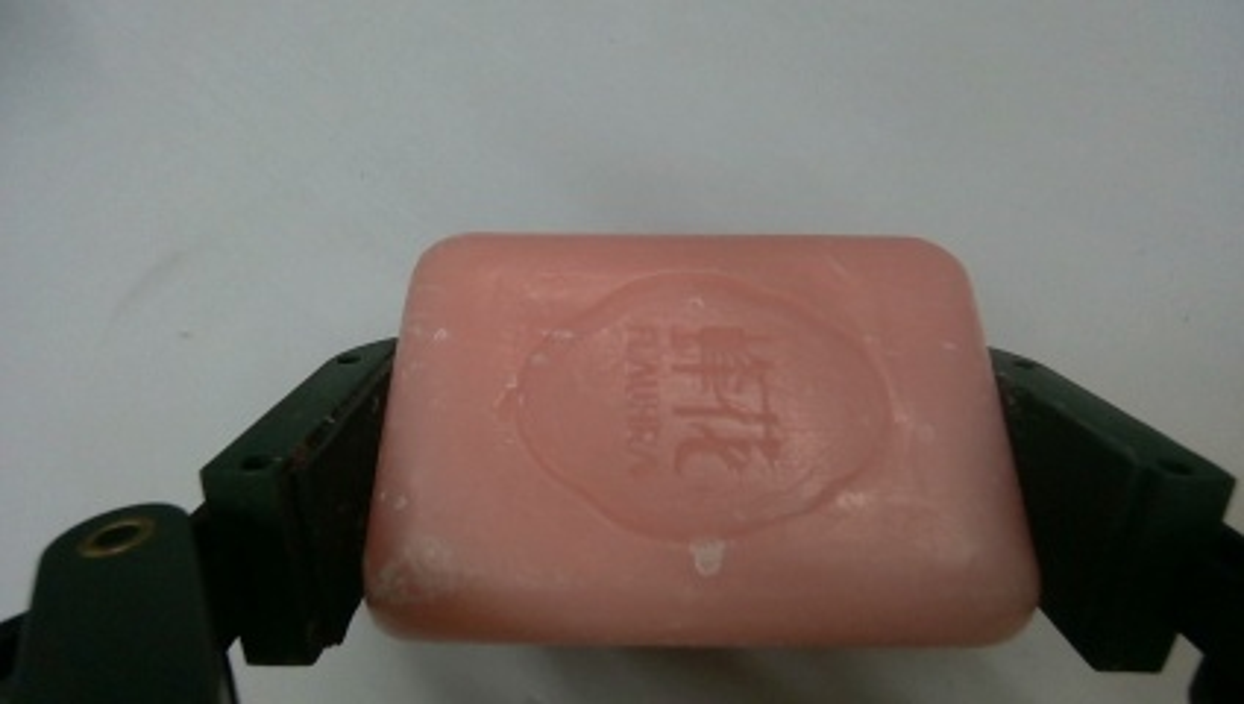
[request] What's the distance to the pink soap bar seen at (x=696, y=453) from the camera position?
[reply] 7.1 centimeters.
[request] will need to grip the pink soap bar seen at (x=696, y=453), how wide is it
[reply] 4.8 centimeters.
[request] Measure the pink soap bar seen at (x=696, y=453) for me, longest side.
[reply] 7.3 centimeters.
